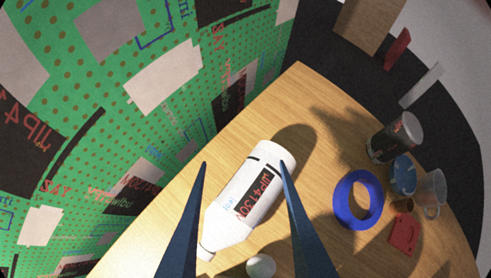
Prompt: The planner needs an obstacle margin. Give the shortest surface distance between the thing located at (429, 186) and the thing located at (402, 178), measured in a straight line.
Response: 2.7 centimeters

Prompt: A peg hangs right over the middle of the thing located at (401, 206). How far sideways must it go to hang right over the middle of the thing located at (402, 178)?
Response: 7.0 centimeters

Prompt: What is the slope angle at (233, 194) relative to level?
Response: 27 deg

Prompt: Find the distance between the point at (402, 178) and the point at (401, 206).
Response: 9.2 centimeters

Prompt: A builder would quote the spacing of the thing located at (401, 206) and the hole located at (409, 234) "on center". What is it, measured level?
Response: 9.4 centimeters

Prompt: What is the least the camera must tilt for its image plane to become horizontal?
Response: 24 deg

